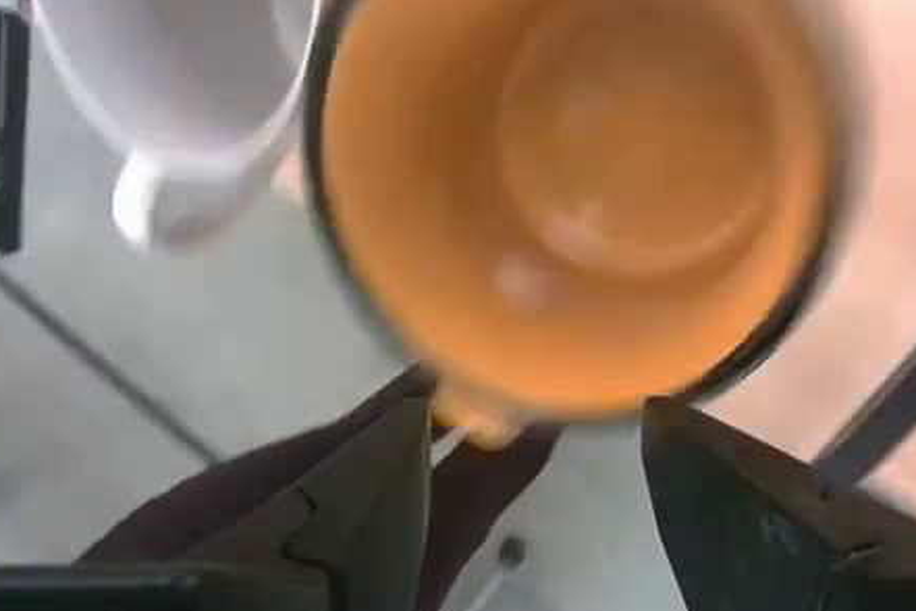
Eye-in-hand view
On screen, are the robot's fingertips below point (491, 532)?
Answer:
No.
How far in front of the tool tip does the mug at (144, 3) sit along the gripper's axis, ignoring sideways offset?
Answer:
Roughly 13.7 centimeters.
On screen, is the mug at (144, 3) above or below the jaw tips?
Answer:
Above.
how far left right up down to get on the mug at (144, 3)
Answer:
Left 11.5 centimeters, up 7.1 centimeters.
